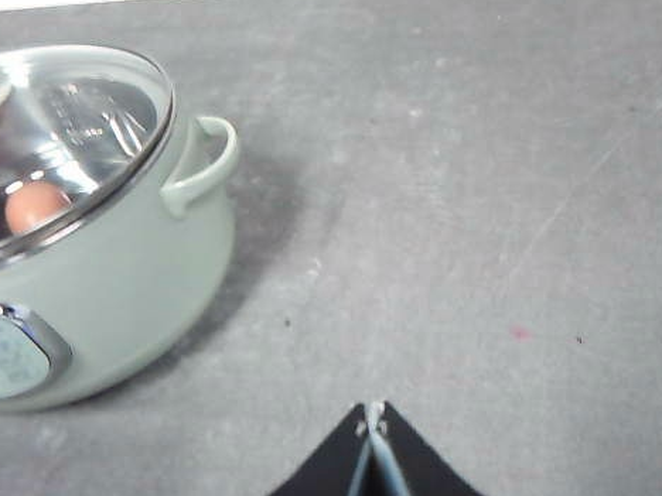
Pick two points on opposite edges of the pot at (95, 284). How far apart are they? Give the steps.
Real size ≈ 24.9 cm
Opposite edges: (74, 45), (74, 402)
Size in the image = 402 - 45 = 357 px
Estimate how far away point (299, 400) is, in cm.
40.3
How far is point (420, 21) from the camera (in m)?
0.679
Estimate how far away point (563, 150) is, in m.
0.518
